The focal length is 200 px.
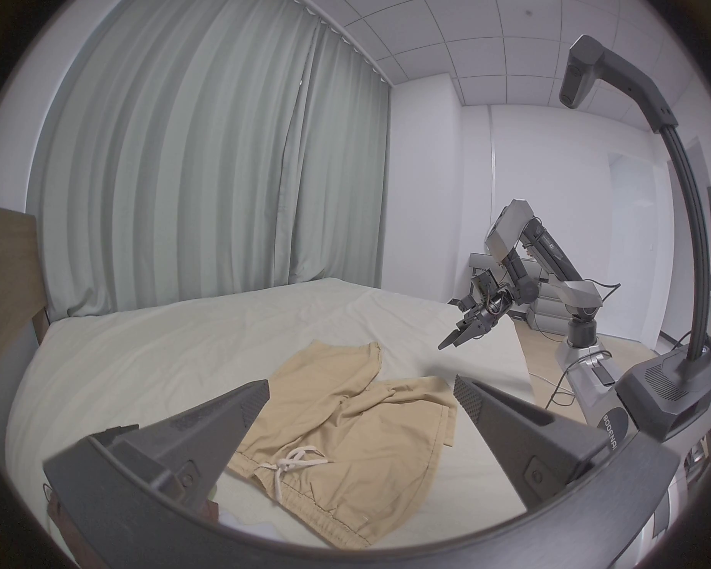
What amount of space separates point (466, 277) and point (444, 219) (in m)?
0.88

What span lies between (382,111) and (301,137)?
141.4cm

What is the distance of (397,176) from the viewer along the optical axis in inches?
83.70

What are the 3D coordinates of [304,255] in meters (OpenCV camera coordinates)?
(-0.400, -0.224, 1.531)

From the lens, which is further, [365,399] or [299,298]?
[299,298]

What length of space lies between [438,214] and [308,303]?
5.689ft

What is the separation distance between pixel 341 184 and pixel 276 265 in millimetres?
941

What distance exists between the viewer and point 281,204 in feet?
4.14

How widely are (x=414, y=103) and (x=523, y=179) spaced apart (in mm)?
1653

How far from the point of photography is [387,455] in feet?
0.87

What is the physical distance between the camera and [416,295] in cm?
226.7

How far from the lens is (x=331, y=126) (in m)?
1.41

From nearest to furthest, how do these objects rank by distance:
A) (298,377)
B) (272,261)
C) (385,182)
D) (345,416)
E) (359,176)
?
(345,416) < (298,377) < (272,261) < (359,176) < (385,182)

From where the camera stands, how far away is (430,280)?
2.17 metres

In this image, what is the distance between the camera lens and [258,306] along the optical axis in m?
0.95

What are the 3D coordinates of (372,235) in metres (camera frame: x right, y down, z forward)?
(0.191, -0.551, 2.203)

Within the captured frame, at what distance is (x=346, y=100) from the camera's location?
1444 mm

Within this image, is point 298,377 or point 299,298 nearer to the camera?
point 298,377

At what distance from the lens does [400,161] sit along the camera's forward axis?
2066 mm

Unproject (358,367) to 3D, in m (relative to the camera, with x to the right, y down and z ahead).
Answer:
(0.007, 0.215, 0.497)

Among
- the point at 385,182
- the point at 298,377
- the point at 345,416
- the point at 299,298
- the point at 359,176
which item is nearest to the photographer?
the point at 345,416

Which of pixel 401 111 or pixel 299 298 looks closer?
pixel 299 298

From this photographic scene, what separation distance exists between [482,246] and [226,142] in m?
2.76
